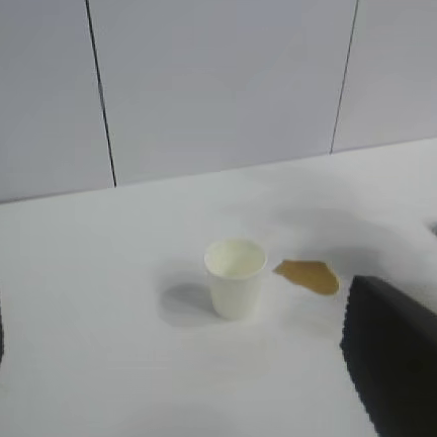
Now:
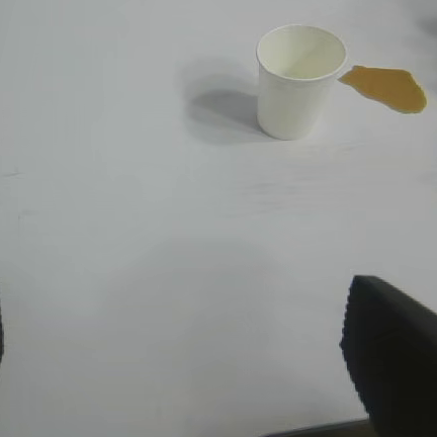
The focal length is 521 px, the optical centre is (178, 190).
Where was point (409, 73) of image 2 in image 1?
[324, 263]
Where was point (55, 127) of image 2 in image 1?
[56, 322]
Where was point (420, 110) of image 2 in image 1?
[334, 292]
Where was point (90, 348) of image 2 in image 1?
out of view
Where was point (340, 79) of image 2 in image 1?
[273, 270]
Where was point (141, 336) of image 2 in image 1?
out of view
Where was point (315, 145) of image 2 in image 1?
[257, 324]
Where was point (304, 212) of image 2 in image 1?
[251, 379]
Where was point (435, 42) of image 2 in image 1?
[343, 238]
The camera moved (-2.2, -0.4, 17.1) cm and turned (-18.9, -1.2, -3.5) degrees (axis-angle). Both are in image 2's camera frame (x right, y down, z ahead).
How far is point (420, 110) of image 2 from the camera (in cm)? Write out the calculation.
Same point in image 1: (334, 292)
Lens distortion: small
Corrected for the turn = (334, 292) rotated by (18.9, 1.2, 3.5) degrees = (343, 128)
Disparity in x = 343 - 420 = -77 px
Pixels from centre = 343 - 178 = 165 px
Depth = (focal length × move right - pixels from centre × move ahead) / disparity = (521 × (-2.2) - 165 × 17.1) / (-77) = (-1146.2 - 2821.5) / (-77) = -3967.7 / (-77) = 51.5 cm
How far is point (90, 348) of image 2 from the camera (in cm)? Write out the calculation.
Same point in image 1: out of view, so can't triangulate
Depth ≈ 38.2 cm
